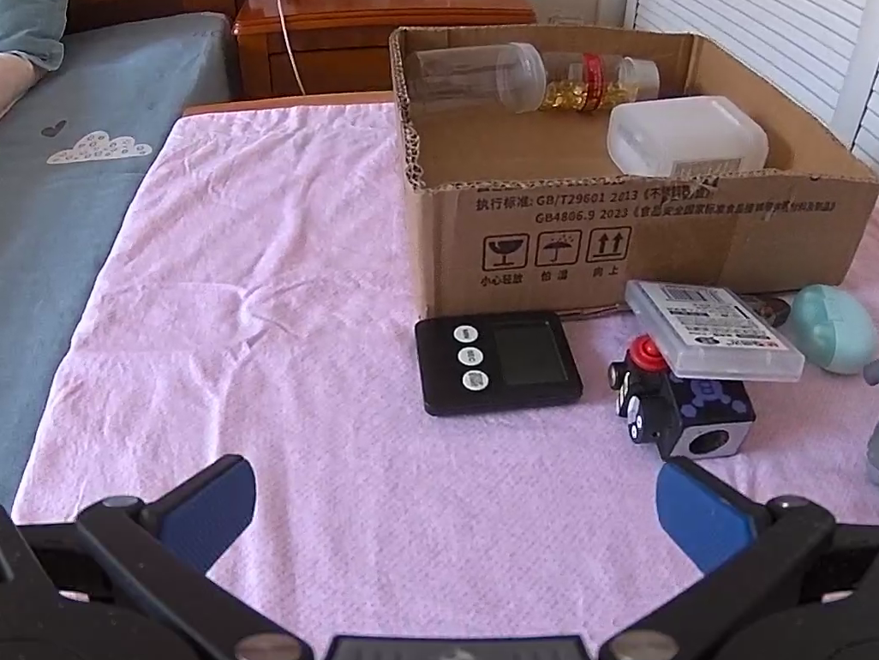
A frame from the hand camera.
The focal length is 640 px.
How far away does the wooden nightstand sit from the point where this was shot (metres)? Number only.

0.893

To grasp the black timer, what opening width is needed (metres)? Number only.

0.068

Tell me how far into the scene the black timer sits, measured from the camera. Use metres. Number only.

0.280

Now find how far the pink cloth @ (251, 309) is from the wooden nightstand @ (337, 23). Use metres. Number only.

0.731

